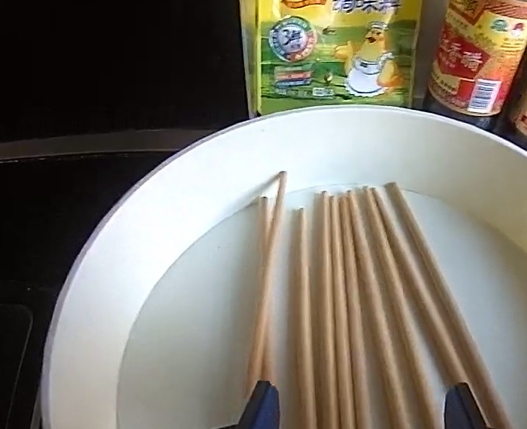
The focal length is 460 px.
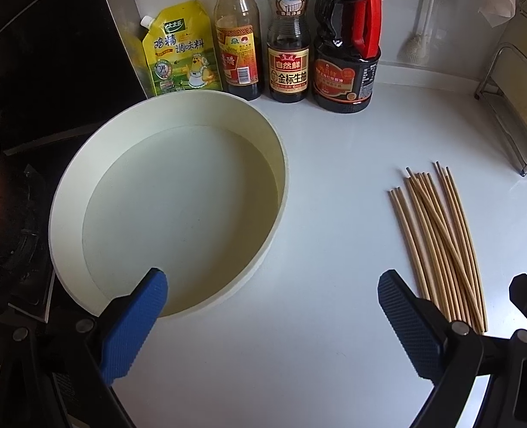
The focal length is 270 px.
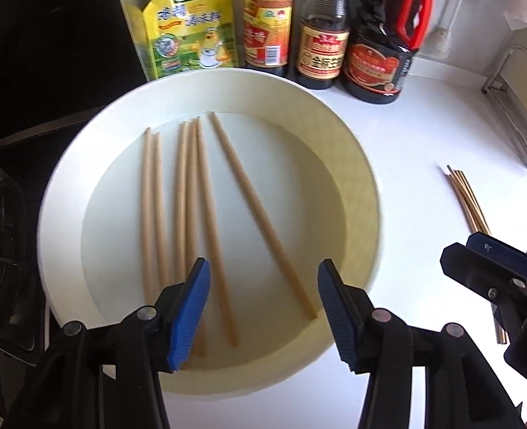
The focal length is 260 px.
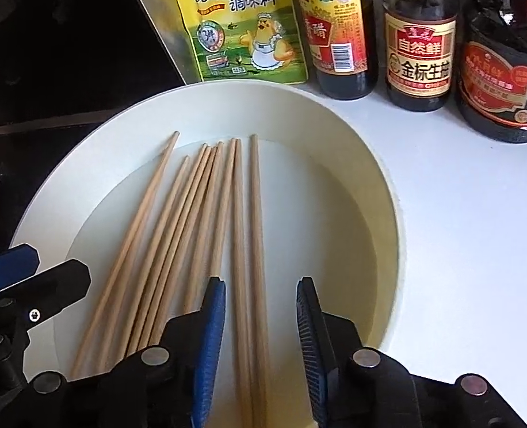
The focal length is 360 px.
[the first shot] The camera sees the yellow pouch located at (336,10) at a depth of 12.9 in.
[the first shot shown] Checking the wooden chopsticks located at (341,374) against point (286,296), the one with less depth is the wooden chopsticks located at (341,374).
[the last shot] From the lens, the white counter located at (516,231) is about 8.7 in away.
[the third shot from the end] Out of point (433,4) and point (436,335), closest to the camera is point (436,335).
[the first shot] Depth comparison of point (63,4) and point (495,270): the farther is point (63,4).
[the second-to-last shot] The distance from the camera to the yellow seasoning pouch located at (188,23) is 10.9 in.
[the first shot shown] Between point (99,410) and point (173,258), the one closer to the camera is point (99,410).
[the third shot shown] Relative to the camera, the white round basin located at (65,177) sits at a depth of 7.8 in.
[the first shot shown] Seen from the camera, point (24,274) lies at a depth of 11.9 in.
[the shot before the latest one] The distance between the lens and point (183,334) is 3.0 in.
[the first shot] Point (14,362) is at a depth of 10.1 in.
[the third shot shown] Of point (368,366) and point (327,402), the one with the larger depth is point (327,402).
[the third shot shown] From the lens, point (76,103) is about 11.8 in away.
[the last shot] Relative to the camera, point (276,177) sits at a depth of 10.7 in.
